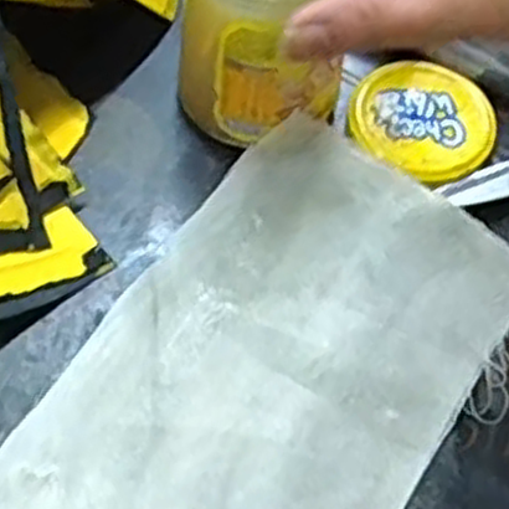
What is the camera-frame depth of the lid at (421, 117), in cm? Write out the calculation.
Edges: (356, 87), (489, 158)
Real span across the line of sight ≈ 7.4 cm
Apparent span = √((489 − 356)² + (158 − 87)²) = 151 px
Focal length ≈ 950 px
Distance = focal length × real span ÷ apparent span = 950 × 7.4 ÷ 151 = 46.6 cm
